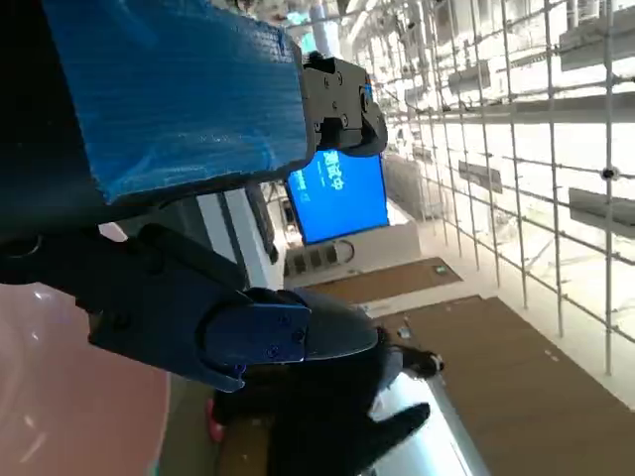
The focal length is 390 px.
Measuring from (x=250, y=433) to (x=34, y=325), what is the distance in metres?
2.676

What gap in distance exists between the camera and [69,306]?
1.027 ft

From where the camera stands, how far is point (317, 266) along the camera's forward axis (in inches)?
196.04

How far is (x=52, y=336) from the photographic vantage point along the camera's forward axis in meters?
0.304

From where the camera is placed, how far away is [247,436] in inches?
103.20

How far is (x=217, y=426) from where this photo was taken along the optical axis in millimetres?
2639

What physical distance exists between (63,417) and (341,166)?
3.875ft

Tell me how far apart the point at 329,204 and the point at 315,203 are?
5.5 cm

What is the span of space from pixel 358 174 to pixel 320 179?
0.445 feet

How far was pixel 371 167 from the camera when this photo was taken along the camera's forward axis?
1.376 meters

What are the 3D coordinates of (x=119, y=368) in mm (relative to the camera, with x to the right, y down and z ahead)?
(-162, 105, 318)

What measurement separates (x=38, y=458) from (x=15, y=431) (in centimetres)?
2.4

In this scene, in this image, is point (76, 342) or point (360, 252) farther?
point (360, 252)

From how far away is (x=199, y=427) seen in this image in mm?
2363

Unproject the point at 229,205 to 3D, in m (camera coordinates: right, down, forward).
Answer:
(-0.261, -0.105, 1.173)

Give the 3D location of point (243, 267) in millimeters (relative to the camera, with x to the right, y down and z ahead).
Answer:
(-231, 85, 1235)

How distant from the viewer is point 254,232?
1.232 metres

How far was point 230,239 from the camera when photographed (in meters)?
1.203

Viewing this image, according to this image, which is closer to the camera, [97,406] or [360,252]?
[97,406]

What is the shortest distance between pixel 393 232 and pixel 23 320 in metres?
4.735
